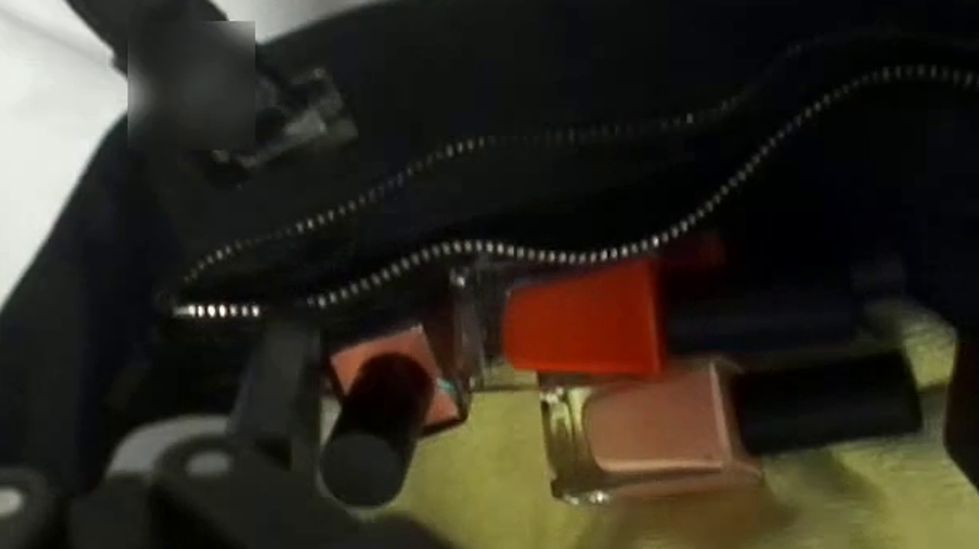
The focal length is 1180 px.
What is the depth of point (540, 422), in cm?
27.6
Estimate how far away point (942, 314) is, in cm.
25.3
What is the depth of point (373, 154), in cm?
21.1
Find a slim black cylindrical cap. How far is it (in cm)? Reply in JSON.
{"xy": [831, 402], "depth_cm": 25.0}
